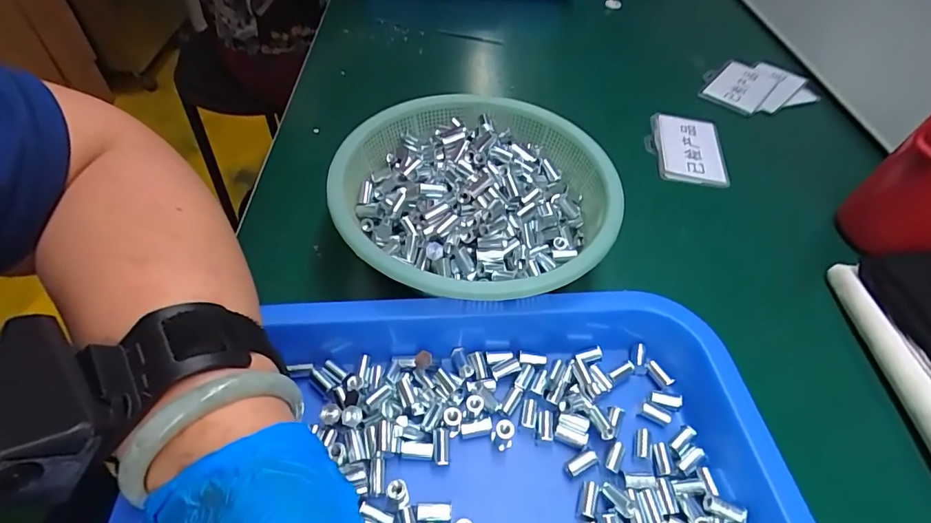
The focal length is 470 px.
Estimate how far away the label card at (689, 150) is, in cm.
43.9
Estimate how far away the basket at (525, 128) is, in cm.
32.4
